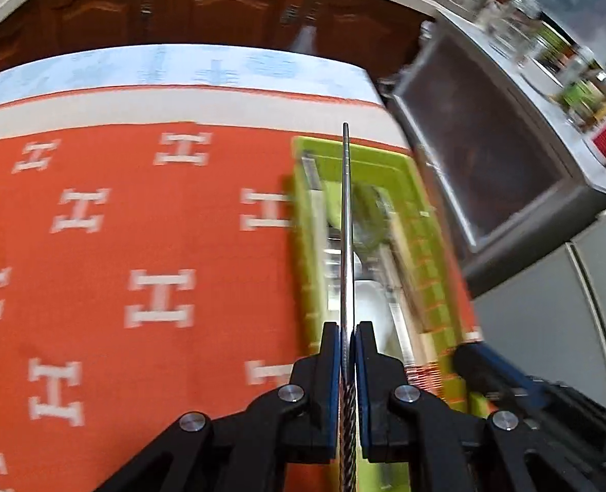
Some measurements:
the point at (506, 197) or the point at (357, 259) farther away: the point at (506, 197)
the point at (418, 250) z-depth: 27.9cm
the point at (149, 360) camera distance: 18.7cm
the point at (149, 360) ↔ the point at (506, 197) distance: 67.8cm
